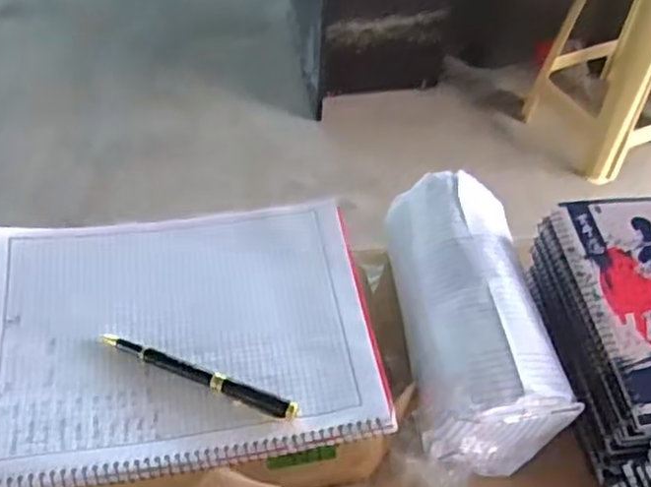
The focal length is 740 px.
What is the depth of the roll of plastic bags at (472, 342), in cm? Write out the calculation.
Edge pixels: (407, 189), (520, 467)
Real size: about 23.7 cm
Apparent size = sqrt((520 - 407)^2 + (467 - 189)^2) = 300 px
Distance = focal length * real size / apparent size = 740 * 23.7 / 300 = 58.5 cm
